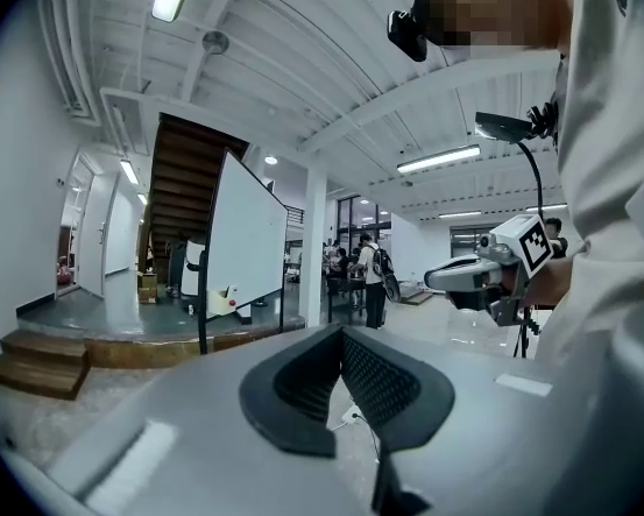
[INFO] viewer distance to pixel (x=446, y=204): 4.14 meters
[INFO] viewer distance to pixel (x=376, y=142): 2.17 meters
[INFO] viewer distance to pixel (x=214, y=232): 0.82 meters
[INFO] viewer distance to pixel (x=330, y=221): 5.37 meters
